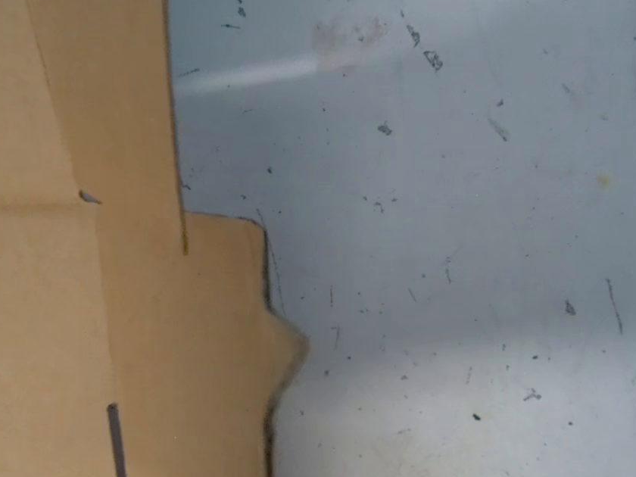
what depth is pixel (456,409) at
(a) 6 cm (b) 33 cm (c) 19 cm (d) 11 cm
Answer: (c) 19 cm
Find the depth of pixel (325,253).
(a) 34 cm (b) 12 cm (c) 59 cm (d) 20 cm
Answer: (d) 20 cm
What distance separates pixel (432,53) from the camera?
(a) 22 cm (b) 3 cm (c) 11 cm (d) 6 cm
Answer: (a) 22 cm
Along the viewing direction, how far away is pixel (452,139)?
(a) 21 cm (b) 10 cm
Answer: (a) 21 cm
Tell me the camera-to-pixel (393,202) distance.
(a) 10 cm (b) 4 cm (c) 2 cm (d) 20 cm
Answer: (d) 20 cm
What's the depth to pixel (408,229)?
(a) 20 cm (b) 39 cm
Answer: (a) 20 cm
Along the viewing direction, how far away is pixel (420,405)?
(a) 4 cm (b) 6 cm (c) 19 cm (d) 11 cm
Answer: (c) 19 cm
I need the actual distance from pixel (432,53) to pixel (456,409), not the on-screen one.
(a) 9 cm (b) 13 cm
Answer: (b) 13 cm
